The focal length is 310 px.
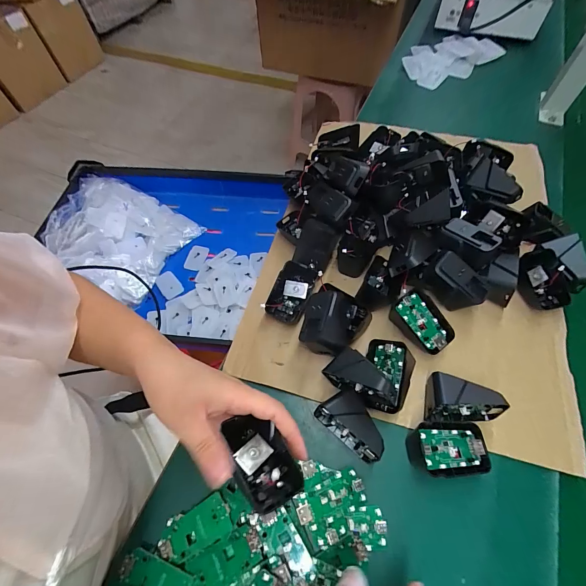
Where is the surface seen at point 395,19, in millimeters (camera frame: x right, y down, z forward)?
(386, -1026, 1152)

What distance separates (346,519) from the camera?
0.275 metres

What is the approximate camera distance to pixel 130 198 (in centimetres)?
78.2

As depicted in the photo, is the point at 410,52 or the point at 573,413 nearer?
the point at 573,413

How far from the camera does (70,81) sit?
211.1cm

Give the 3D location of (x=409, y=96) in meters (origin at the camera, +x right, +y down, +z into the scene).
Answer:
(0.244, -0.413, 0.644)

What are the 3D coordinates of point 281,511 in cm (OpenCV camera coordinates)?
(-1.0, 19.4, 27.2)

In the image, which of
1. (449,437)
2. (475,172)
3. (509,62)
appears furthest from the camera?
(509,62)

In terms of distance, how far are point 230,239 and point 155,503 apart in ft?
1.936

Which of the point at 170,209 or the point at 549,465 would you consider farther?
the point at 170,209

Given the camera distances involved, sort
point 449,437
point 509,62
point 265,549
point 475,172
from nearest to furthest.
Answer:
1. point 265,549
2. point 449,437
3. point 475,172
4. point 509,62

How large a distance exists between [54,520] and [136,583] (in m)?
0.125

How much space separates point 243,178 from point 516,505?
2.561 ft

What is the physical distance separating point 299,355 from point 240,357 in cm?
6.6

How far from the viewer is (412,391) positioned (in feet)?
1.070

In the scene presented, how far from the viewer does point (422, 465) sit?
271 mm

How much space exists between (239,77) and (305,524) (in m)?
2.634

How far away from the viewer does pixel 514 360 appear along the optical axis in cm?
34.6

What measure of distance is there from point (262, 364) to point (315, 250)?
146mm

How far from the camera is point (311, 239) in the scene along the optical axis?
374 mm

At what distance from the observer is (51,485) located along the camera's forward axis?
0.186m

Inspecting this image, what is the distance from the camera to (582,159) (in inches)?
24.22
